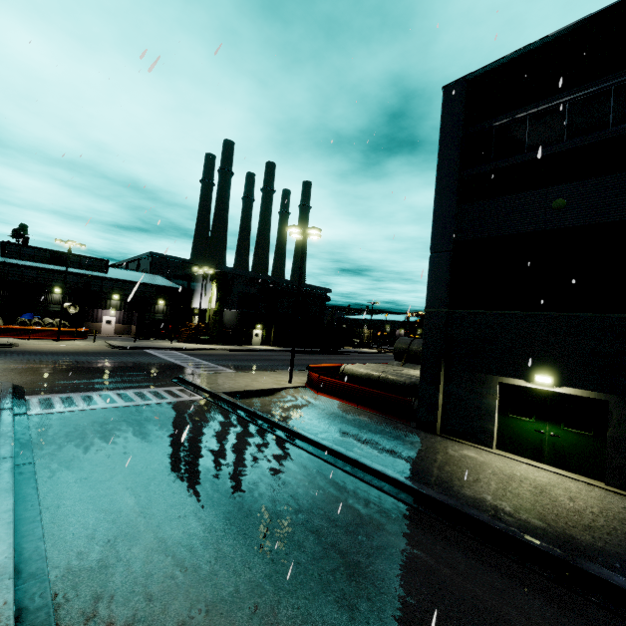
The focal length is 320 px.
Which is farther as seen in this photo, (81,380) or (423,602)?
(81,380)

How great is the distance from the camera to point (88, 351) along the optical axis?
2776 centimetres

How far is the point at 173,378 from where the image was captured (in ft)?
63.9

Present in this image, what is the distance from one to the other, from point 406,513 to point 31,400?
48.1 feet

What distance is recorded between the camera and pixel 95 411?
40.3 ft

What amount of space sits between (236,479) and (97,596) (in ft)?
12.4

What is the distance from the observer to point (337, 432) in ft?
43.2

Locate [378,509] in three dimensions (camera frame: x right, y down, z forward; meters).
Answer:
(1.50, 4.54, 7.33)

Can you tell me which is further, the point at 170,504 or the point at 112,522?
the point at 170,504

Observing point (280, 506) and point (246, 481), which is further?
point (246, 481)

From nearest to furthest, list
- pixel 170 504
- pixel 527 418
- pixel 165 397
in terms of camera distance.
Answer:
pixel 170 504 → pixel 527 418 → pixel 165 397

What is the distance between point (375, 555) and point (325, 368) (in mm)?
17074

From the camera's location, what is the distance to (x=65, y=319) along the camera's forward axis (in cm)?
3922

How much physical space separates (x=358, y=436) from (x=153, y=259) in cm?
6439

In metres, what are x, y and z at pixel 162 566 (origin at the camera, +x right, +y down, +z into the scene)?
(-2.41, 4.08, 5.10)

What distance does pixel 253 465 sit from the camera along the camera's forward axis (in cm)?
899

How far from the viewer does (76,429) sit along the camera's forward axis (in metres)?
10.3

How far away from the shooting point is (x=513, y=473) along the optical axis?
982cm

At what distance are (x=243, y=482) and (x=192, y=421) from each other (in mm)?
5127

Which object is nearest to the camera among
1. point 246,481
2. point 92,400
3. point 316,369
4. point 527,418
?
point 246,481

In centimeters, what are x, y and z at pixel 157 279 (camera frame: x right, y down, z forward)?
(-2535, -536, 5201)

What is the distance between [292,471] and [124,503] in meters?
4.03

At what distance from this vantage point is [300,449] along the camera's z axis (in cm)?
1045
